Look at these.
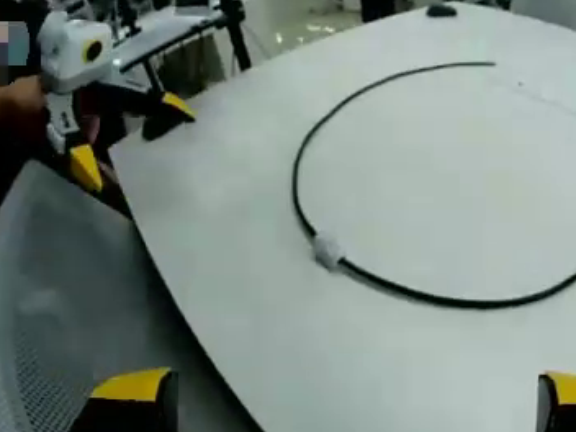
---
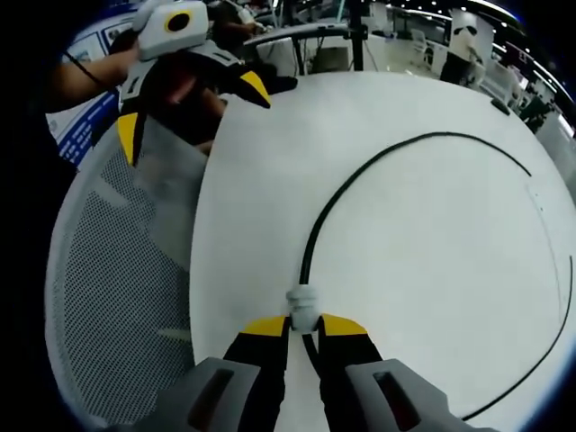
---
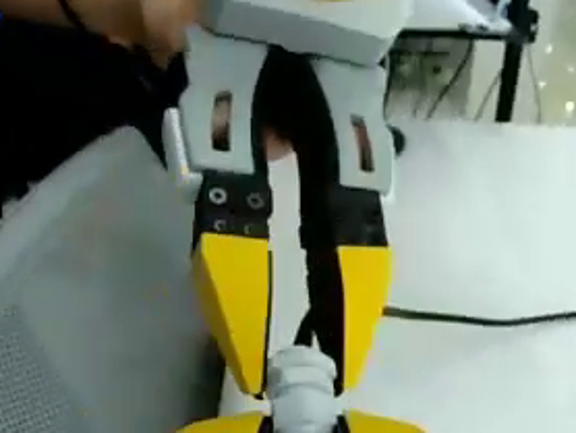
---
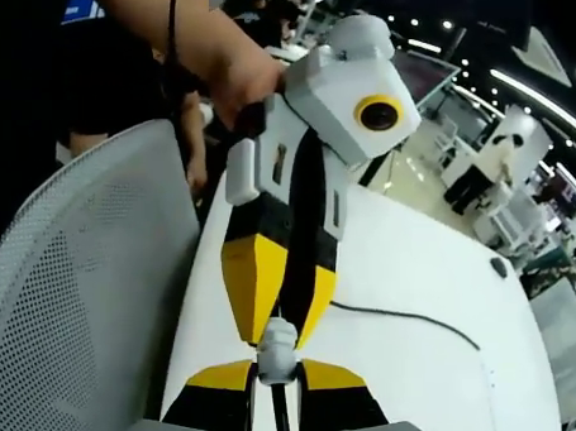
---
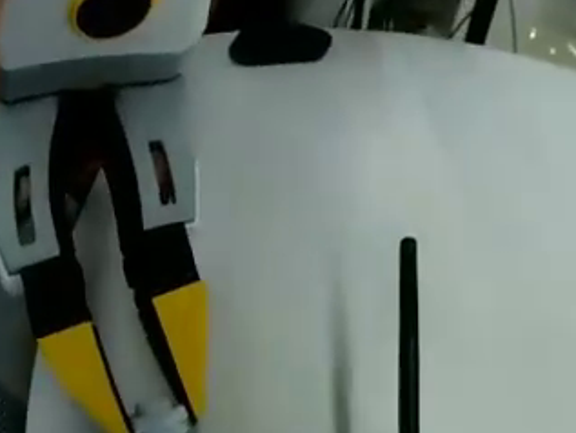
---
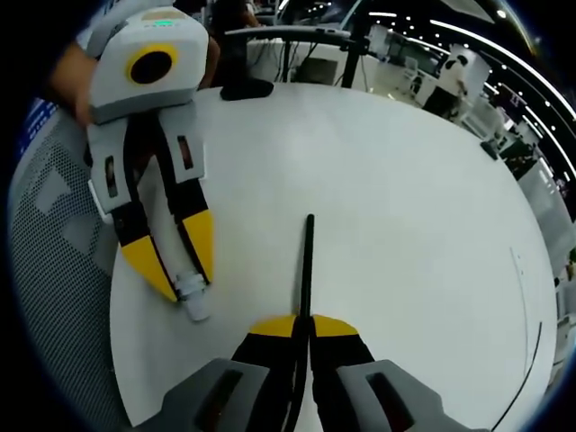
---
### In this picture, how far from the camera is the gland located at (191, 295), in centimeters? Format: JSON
{"value_cm": 10.8}

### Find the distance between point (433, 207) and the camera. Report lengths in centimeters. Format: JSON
{"value_cm": 19.4}

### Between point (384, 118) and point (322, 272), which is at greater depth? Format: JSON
{"value": "point (384, 118)"}

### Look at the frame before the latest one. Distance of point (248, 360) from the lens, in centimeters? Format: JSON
{"value_cm": 16.9}

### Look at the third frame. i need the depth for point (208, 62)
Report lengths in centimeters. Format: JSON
{"value_cm": 15.0}

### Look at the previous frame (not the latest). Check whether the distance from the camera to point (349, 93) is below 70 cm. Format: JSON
{"value": true}

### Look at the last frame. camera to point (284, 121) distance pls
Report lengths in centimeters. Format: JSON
{"value_cm": 24.6}

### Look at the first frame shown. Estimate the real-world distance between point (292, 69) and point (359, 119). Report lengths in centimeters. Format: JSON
{"value_cm": 26.0}

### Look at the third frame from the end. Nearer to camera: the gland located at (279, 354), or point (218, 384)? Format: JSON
{"value": "point (218, 384)"}

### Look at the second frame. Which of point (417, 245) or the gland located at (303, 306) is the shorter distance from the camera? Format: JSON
{"value": "gland located at (303, 306)"}

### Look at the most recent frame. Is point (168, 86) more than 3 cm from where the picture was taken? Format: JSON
{"value": true}

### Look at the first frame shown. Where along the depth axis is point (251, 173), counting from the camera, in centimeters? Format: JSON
{"value_cm": 42.4}

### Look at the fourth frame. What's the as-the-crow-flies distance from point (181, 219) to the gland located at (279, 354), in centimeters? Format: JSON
{"value_cm": 25.8}

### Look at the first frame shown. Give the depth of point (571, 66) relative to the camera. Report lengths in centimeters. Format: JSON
{"value_cm": 41.0}

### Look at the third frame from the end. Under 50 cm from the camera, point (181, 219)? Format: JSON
{"value": true}

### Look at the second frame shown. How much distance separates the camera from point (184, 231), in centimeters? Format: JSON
{"value_cm": 22.3}

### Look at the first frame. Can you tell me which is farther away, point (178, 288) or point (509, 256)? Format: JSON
{"value": "point (178, 288)"}

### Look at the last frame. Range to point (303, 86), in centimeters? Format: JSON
{"value_cm": 34.1}

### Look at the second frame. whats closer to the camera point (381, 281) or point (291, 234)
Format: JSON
{"value": "point (381, 281)"}

